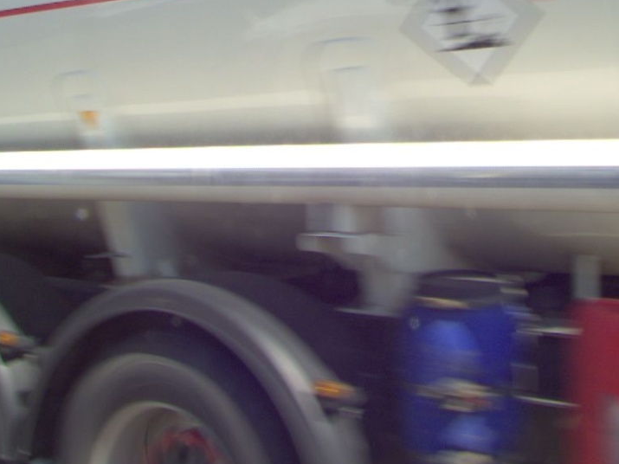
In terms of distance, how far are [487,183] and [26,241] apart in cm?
209

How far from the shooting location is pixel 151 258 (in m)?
3.69

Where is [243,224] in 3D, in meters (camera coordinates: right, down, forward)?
(-0.19, -0.02, 2.56)

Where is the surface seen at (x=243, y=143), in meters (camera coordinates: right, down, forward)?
(-0.21, -0.27, 2.67)

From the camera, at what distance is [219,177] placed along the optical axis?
2410 millimetres

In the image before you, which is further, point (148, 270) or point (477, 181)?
point (148, 270)

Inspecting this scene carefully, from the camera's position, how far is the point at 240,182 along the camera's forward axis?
2.36 m

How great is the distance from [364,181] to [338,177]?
1.40ft

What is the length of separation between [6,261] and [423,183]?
2809 mm

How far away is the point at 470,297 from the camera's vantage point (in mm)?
4023

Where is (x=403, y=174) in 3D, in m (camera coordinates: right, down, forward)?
(0.23, -0.14, 2.07)

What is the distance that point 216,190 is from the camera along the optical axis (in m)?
2.47

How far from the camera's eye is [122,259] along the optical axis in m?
3.57

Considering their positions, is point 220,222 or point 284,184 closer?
point 284,184

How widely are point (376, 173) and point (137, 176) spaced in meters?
0.87

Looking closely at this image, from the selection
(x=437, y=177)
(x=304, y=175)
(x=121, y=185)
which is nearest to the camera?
(x=304, y=175)

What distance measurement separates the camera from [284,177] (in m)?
2.25

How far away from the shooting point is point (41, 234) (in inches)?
130

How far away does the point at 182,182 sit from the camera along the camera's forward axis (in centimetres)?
252

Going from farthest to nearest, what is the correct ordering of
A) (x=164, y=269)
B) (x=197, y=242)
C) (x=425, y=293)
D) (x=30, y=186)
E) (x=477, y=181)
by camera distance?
(x=164, y=269), (x=425, y=293), (x=197, y=242), (x=30, y=186), (x=477, y=181)

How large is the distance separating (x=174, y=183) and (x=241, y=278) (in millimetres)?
1429

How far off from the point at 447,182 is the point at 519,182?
0.69 ft

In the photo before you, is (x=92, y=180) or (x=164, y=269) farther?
(x=164, y=269)
